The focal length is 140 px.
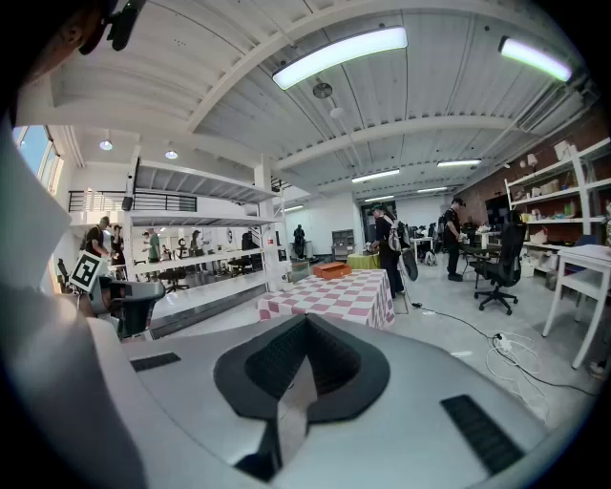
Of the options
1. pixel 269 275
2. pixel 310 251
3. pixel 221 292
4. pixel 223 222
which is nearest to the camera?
pixel 221 292

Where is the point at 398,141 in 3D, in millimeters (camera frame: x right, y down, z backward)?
(1942, -2141, -2380)

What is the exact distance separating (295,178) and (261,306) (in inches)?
141.29

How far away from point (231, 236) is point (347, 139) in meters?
4.737

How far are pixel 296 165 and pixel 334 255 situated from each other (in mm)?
3864

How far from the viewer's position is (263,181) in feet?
8.677

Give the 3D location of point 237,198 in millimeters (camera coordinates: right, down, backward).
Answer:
(-1150, -731, -2177)

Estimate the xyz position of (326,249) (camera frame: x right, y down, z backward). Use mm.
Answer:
(801, 307, -6036)

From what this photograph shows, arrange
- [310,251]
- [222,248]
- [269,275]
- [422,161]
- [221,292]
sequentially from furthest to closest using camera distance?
[310,251]
[222,248]
[422,161]
[269,275]
[221,292]

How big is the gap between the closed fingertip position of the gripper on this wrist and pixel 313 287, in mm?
869

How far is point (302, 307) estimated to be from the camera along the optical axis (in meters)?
0.667

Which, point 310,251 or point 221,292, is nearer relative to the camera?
point 221,292

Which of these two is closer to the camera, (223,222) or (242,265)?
(223,222)

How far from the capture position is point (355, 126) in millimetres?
2046

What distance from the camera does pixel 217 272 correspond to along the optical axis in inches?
166.45

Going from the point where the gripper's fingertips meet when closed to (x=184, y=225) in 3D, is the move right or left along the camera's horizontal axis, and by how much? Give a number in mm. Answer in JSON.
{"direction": "left", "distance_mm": 1612}

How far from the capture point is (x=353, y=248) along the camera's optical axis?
5.457 meters

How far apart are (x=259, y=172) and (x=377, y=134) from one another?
2338 mm

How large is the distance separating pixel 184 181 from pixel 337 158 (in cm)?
314.3

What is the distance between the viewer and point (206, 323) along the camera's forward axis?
1.530 m

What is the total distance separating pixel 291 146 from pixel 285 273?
8.925ft

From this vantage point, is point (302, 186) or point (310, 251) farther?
point (310, 251)

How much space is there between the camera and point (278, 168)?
3059mm

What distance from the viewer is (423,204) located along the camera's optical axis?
4977 mm

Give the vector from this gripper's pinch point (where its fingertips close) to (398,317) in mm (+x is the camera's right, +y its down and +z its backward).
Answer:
(1171, 904, -1423)

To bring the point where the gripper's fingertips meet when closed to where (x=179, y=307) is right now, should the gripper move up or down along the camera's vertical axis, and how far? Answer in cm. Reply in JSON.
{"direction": "down", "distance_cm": 50.9}

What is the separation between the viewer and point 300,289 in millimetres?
931
